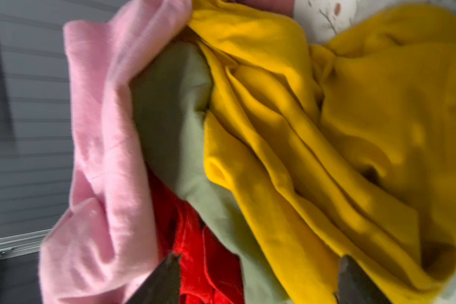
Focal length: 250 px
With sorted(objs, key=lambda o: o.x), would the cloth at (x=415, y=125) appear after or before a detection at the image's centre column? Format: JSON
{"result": "after"}

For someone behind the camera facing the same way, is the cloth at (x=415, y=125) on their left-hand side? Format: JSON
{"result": "no"}

